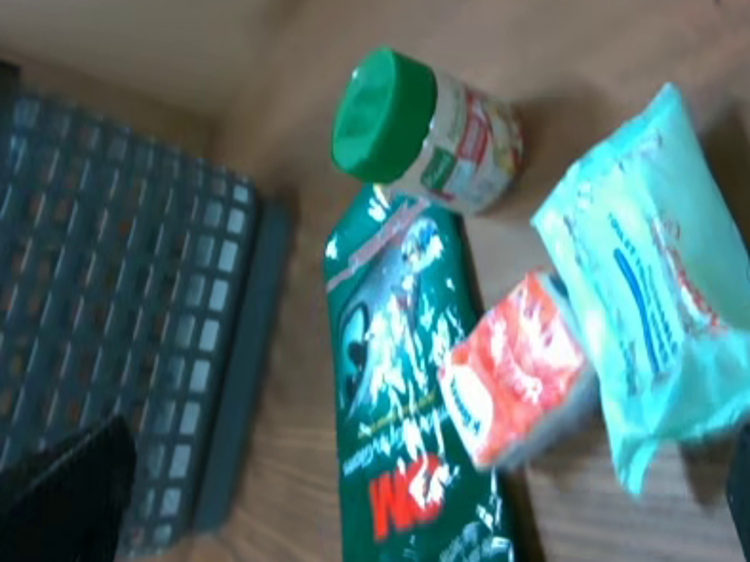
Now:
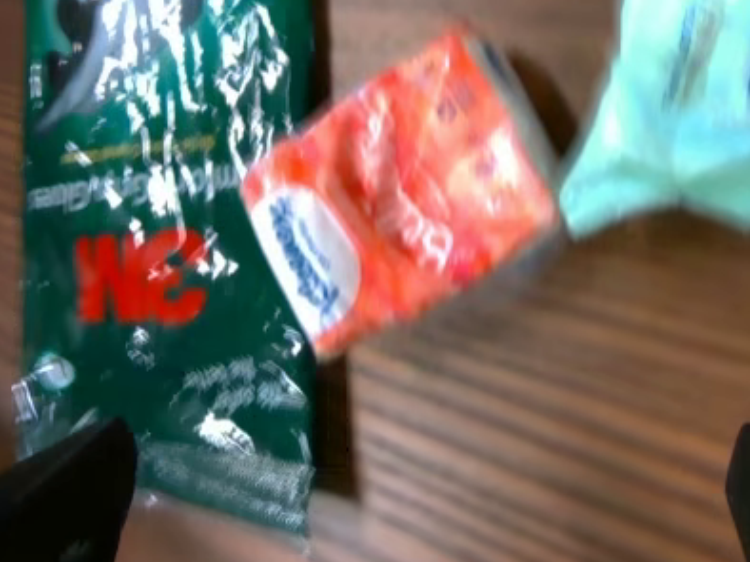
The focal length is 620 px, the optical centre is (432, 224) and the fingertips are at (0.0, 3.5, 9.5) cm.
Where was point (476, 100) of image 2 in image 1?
[542, 304]
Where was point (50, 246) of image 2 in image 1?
[356, 495]
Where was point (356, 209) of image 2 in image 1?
[490, 376]
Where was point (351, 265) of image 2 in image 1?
[488, 407]
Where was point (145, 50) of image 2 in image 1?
[394, 356]
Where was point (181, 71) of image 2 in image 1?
[413, 360]
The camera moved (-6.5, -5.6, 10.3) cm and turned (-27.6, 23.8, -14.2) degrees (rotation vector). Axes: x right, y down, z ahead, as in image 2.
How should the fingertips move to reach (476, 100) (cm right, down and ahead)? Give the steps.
In image 1: (542, 304)
Lens distortion: small
Without the rotation = (542, 304) rotated by (27.6, -23.8, 14.2) degrees = (292, -15)
Parallax in x = 292 − 476 = -184 px
Pixels from centre = 292 − 432 = -140 px
Depth = (focal length × move right − pixels from centre × move ahead) / parallax = (620 × (-6.5) − (-140) × 10.3) / (-184) = (-4030 − (-1442)) / (-184) = -2588 / (-184) = 14.1 cm
Right of the camera = (x − centre x) × depth / focal length = (476 − 432) × 14.1 / 620 = 1.0 cm
Down from the camera = (y − centre y) × depth / focal length = (100 − 224) × 14.1 / 620 = -2.8 cm
From the fingertips = (right, down, depth) − fingertips = (1.0, -2.8, 14.1) − (0.0, 3.5, 9.5) = (1.0, -6.3, 4.6) cm
Between the fingers? no
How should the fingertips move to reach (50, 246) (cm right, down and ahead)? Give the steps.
In image 1: (356, 495)
Lens distortion: small
Without the rotation = (356, 495) rotated by (27.6, -23.8, 14.2) degrees = (45, 133)
Parallax in y = 133 − 246 = -113 px
Pixels from centre = 133 − 224 = -91 px
Depth = (focal length × move down − pixels from centre × move ahead) / parallax = (620 × (-5.6) − (-91) × 10.3) / (-113) = (-3472 − (-937.3)) / (-113) = -2534.7 / (-113) = 22.4 cm
Right of the camera = (x − centre x) × depth / focal length = (50 − 432) × 22.4 / 620 = -13.8 cm
Down from the camera = (y − centre y) × depth / focal length = (246 − 224) × 22.4 / 620 = 0.8 cm
From the fingertips = (right, down, depth) − fingertips = (-13.8, 0.8, 22.4) − (0.0, 3.5, 9.5) = (-13.8, -2.7, 12.9) cm
Between the fingers? no
